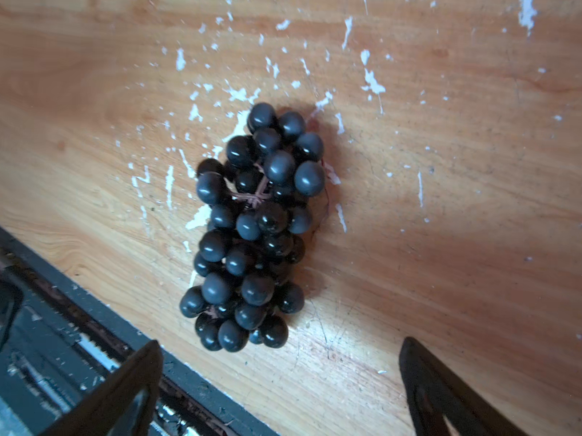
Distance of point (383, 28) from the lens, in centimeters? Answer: Roughly 17.2 cm.
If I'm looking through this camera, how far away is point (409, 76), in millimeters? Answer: Estimated at 165 mm.
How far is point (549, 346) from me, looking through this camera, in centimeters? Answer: 13.6 cm or so.
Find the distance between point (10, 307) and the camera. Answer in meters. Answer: That's 0.269 m.
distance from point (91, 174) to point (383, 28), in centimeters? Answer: Estimated: 29.9 cm.
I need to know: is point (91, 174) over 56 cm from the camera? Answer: Nope.
